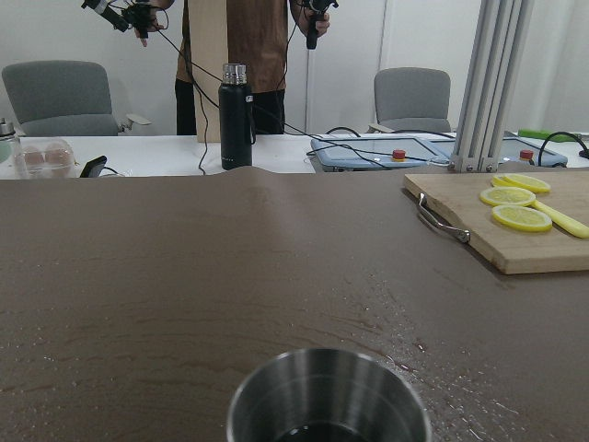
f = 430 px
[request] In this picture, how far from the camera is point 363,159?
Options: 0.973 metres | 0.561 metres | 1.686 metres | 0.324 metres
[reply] 0.973 metres
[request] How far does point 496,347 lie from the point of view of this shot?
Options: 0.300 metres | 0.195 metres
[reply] 0.300 metres
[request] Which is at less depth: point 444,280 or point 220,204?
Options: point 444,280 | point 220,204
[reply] point 444,280
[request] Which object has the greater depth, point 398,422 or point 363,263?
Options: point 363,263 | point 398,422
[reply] point 363,263
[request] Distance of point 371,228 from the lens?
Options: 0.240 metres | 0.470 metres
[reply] 0.470 metres
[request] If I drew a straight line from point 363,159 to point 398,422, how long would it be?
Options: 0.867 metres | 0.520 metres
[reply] 0.867 metres
